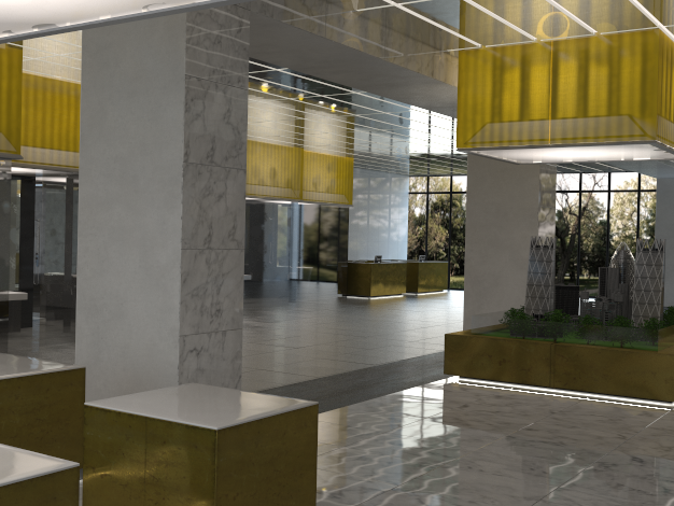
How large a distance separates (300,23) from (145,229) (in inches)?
155

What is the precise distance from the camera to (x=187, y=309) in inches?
418

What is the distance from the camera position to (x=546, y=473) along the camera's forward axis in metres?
11.1

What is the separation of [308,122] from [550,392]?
42.3 ft

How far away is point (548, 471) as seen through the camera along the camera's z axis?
36.8 ft

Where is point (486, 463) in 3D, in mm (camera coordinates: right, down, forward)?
(1607, 2401, 11341)

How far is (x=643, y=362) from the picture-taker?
1647cm

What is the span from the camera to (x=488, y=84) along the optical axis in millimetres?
17151

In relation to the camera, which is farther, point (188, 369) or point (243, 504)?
point (188, 369)

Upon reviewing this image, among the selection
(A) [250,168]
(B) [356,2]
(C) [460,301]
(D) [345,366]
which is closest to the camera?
(B) [356,2]

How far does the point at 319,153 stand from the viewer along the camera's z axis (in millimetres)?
37535

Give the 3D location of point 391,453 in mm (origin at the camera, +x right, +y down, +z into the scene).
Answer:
(583, 2371, 11437)

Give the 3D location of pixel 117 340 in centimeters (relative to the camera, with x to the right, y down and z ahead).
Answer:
(-261, 107, 1090)

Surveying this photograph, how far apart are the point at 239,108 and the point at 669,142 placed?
8447 millimetres

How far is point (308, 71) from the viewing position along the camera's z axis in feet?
52.8

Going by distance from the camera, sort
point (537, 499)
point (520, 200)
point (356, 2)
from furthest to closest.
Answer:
point (520, 200) → point (356, 2) → point (537, 499)

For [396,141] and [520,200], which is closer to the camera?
[520,200]

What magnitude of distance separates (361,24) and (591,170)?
1335 inches

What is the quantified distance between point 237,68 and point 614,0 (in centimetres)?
568

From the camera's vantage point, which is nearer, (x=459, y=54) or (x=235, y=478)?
(x=235, y=478)

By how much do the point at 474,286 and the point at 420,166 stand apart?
70.7ft

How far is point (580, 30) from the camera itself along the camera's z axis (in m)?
16.0

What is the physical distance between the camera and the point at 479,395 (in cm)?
1628
